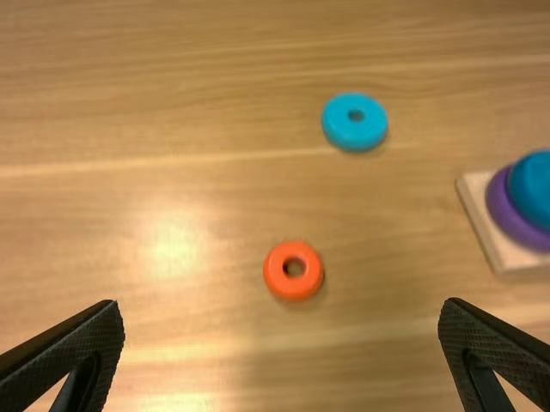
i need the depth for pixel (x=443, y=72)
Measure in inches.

Pixel (x=443, y=72) sits about 14.7 in away.

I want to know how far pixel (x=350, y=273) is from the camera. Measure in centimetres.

About 25.7 cm.

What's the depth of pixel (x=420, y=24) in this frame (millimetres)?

That's 415 mm.

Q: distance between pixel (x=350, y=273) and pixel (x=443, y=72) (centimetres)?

It's about 26.5 cm.

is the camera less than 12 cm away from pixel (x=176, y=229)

no

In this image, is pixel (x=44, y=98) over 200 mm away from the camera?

yes

